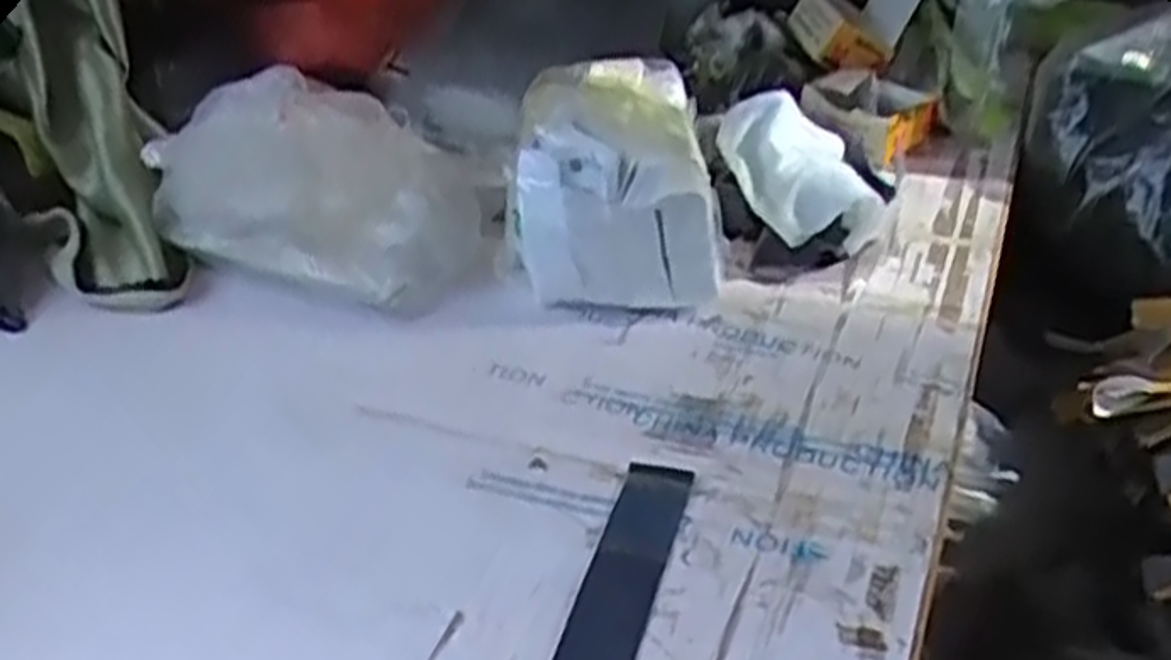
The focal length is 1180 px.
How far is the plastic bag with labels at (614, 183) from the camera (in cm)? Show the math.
Edge pixels: (617, 59), (619, 307)
Real size: about 17.7 cm
Size in pixels = sqrt((619 - 617)^2 + (307 - 59)^2) = 248 px
Depth = focal length * real size / size in pixels = 1180 * 17.7 / 248 = 84.2 cm
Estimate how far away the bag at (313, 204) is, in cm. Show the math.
Edge pixels: (144, 146), (480, 247)
Real size: about 24.8 cm
Size in pixels = sqrt((480 - 144)^2 + (247 - 146)^2) = 351 px
Depth = focal length * real size / size in pixels = 1180 * 24.8 / 351 = 83.4 cm
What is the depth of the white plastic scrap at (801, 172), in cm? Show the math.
Edge pixels: (746, 99), (854, 254)
Real size: about 14.3 cm
Size in pixels = sqrt((854 - 746)^2 + (254 - 99)^2) = 189 px
Depth = focal length * real size / size in pixels = 1180 * 14.3 / 189 = 89.3 cm
